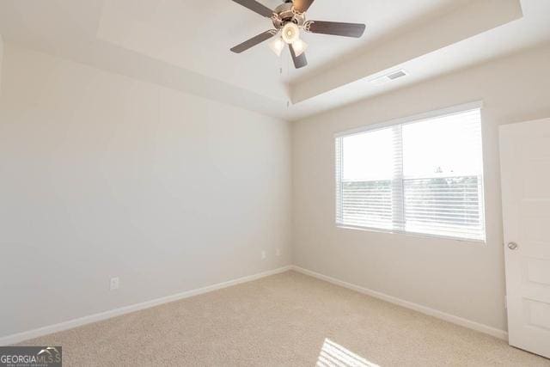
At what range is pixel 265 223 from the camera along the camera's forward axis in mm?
4340

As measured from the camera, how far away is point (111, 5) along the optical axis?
2.23m

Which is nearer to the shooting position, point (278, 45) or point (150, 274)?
point (278, 45)

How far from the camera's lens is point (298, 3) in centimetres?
179

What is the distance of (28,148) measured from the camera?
8.03 feet

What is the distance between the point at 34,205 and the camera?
8.07ft

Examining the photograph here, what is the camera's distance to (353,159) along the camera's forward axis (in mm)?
3850

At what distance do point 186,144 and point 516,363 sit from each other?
13.1 feet

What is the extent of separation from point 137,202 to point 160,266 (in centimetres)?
85

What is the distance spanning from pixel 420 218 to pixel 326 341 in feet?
5.84

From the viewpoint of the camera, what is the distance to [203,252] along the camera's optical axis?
3584 millimetres

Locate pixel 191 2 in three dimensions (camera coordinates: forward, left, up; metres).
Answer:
(2.22, 0.73, 1.57)

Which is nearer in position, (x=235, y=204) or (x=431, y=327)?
(x=431, y=327)

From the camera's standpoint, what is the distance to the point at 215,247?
3.71m

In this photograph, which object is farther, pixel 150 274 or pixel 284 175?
pixel 284 175

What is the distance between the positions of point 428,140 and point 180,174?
10.2 feet

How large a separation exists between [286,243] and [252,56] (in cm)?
308

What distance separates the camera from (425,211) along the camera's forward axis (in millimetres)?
3033

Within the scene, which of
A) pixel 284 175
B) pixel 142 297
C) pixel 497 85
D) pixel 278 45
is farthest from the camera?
pixel 284 175

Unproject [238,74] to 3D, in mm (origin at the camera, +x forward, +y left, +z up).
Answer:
(3205, 457, 1365)

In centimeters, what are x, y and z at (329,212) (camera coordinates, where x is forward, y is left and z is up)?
(411, -88, -47)

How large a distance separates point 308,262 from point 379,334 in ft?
6.46

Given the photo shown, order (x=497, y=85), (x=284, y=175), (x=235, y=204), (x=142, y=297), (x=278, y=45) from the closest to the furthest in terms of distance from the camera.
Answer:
(x=278, y=45) → (x=497, y=85) → (x=142, y=297) → (x=235, y=204) → (x=284, y=175)
